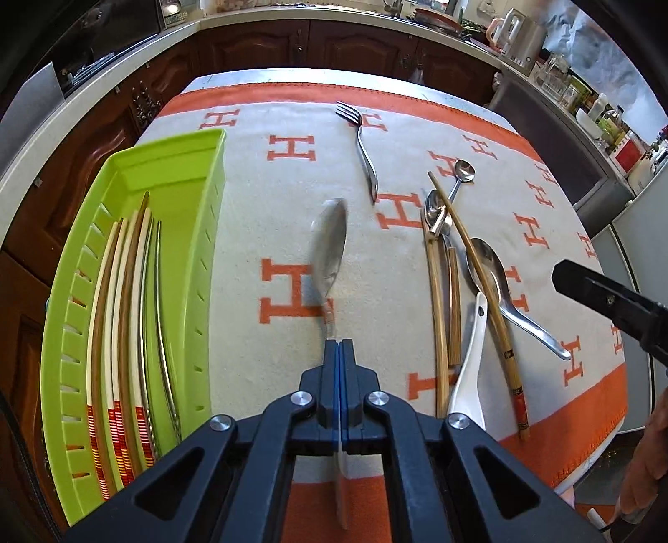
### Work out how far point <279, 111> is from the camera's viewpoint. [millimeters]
Roughly 253 millimeters.

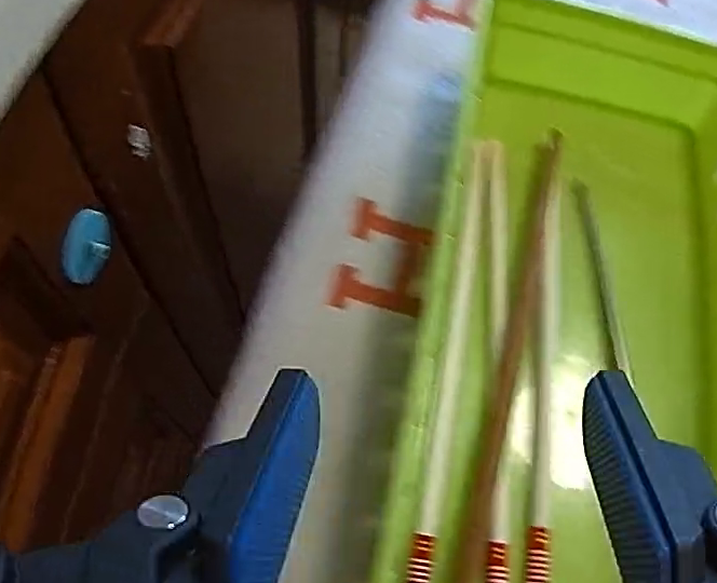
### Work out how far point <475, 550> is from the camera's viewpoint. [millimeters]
Roughly 189 millimeters.

